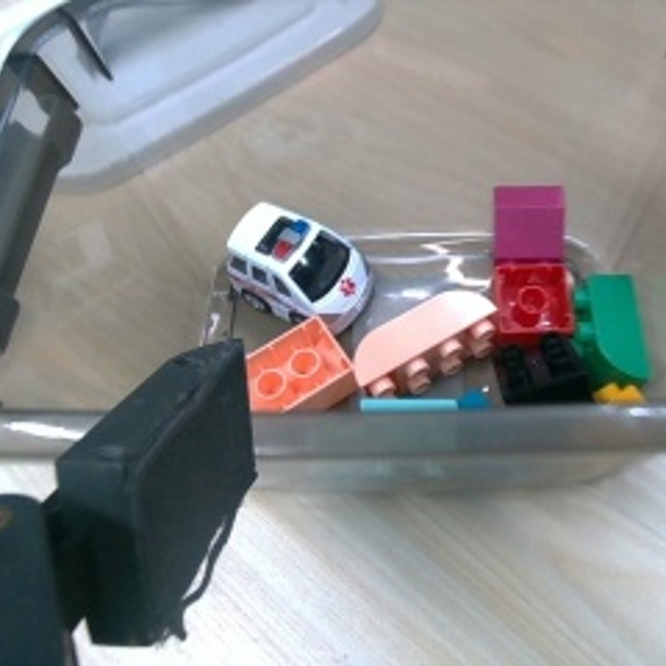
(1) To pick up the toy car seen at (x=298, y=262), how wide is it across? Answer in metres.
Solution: 0.047 metres
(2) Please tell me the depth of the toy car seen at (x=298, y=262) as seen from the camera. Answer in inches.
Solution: 10.2 inches
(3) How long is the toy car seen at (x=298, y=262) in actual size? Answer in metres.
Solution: 0.067 metres
